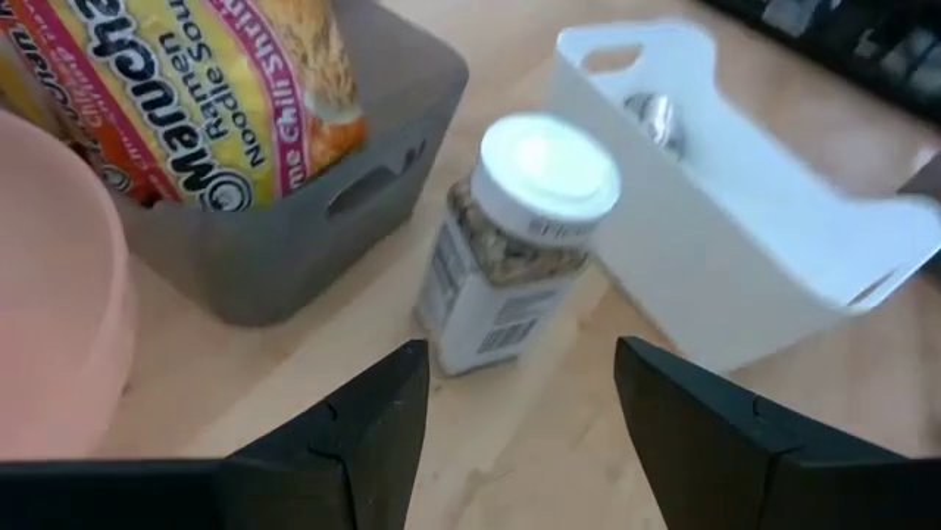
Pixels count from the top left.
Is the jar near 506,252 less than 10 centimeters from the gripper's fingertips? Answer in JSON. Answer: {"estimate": true}
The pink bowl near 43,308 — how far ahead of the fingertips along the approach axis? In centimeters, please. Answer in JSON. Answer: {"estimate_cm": 5.9}
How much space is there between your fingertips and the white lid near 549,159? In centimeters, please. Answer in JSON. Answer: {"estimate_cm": 6.5}
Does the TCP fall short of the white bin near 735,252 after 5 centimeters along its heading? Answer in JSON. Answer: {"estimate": true}
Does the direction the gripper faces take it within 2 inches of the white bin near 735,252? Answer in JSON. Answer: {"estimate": false}
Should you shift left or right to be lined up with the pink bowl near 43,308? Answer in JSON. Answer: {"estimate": "left"}
